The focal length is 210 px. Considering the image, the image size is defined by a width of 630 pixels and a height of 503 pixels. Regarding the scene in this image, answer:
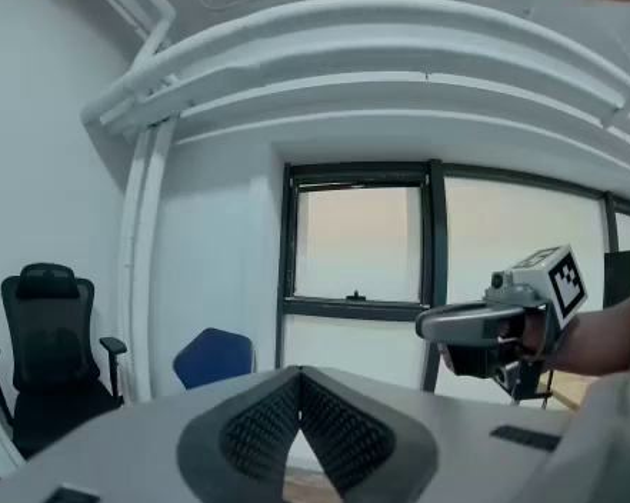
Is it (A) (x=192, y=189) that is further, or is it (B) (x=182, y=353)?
(A) (x=192, y=189)

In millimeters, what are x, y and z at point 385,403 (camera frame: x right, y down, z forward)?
(26, 55, 67)

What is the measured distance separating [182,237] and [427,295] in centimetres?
147.8

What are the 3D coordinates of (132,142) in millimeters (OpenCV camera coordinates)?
(-1372, -859, 1221)

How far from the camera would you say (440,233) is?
3.756ft

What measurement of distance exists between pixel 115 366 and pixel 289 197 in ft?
4.43

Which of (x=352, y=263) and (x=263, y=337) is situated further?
(x=352, y=263)

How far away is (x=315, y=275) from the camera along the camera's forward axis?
53.11 inches

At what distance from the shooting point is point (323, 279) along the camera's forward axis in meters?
1.34

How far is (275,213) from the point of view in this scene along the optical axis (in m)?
1.20

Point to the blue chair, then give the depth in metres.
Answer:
(213,356), 0.817 metres

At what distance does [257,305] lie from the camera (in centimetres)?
101.6

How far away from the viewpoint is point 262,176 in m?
1.08

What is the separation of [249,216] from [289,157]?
483mm

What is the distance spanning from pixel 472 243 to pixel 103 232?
2351mm

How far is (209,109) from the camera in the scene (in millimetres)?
1085

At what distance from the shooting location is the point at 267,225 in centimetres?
111.2
